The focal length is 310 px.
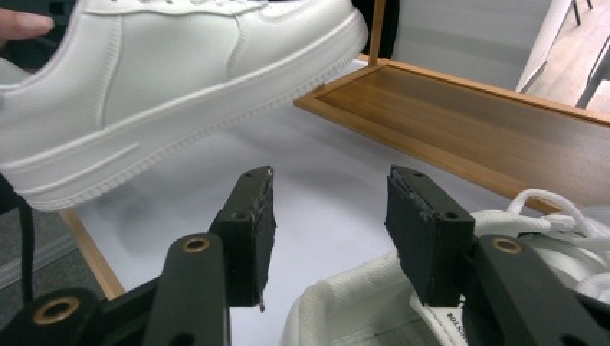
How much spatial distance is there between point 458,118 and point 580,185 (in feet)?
0.482

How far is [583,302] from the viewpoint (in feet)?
0.198

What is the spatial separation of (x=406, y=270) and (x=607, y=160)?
369 mm

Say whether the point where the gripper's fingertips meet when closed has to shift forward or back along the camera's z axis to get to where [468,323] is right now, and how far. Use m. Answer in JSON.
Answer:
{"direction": "back", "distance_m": 0.041}

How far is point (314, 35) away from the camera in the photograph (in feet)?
0.720

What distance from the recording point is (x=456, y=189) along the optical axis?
302 millimetres

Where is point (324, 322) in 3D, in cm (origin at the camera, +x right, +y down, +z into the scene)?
(0.7, 5.2, 10.8)

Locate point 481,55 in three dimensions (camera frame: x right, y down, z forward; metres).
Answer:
(0.948, -0.627, 1.666)

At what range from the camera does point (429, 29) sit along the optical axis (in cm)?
177.8

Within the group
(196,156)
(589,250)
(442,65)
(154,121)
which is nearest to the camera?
(589,250)

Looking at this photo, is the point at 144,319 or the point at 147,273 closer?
the point at 144,319

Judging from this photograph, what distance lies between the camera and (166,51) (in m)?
0.189

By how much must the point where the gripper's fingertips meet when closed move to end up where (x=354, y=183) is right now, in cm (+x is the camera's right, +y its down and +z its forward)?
(4.1, 0.5, 20.2)

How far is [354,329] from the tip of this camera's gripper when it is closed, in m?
0.098

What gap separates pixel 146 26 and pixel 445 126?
0.337 metres

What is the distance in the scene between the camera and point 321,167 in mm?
336

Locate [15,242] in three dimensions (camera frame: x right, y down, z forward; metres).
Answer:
(-1.026, 0.249, 1.102)

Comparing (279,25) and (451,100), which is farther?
(451,100)

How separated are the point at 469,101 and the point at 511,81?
1524mm

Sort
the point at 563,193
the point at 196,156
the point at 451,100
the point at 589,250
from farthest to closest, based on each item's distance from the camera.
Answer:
the point at 451,100, the point at 196,156, the point at 563,193, the point at 589,250

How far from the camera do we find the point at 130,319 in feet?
0.202

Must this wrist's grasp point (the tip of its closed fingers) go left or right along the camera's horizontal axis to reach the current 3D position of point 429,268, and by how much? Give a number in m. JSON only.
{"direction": "right", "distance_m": 0.022}

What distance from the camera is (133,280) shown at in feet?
0.778

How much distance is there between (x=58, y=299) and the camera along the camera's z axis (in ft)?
0.179

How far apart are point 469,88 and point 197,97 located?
41.8 centimetres

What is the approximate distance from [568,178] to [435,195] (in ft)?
1.028

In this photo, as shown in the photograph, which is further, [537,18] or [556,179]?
[537,18]
